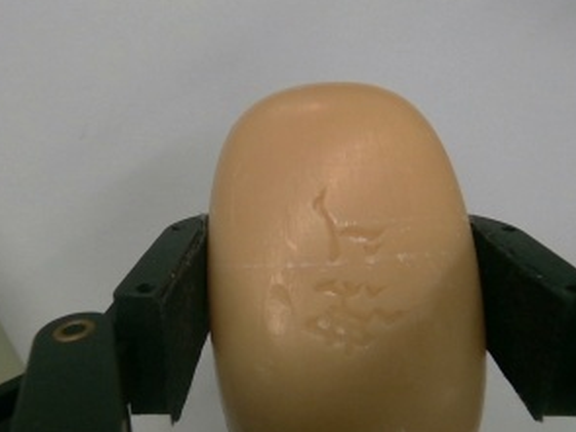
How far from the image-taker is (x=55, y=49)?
211mm

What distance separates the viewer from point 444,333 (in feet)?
0.24

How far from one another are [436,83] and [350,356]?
17.5cm

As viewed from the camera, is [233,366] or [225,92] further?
[225,92]

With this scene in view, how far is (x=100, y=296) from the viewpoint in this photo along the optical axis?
164mm

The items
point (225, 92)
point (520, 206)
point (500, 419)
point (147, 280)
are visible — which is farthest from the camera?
point (225, 92)

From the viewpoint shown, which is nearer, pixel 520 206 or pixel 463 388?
pixel 463 388

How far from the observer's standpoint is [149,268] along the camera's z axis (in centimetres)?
7.4

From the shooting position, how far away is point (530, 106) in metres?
0.20

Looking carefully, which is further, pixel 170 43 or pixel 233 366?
pixel 170 43

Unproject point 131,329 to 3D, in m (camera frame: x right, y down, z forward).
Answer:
(-0.025, 0.018, 0.066)

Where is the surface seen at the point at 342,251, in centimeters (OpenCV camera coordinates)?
(1.0, 0.6, 7.5)

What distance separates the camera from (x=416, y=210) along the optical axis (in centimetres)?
7.8

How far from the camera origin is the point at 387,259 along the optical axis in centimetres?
7.5

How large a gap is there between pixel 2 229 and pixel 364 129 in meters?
0.16

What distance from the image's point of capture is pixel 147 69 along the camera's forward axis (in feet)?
0.68

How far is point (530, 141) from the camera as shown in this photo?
19.5 cm

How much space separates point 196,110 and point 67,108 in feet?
0.20

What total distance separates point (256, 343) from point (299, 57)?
0.564 feet

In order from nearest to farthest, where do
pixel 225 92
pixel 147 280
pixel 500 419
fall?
pixel 147 280, pixel 500 419, pixel 225 92

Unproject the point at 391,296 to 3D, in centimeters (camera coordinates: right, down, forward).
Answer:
(1.8, 1.4, 7.3)

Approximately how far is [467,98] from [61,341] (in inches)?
7.90

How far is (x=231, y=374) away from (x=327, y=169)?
0.136ft
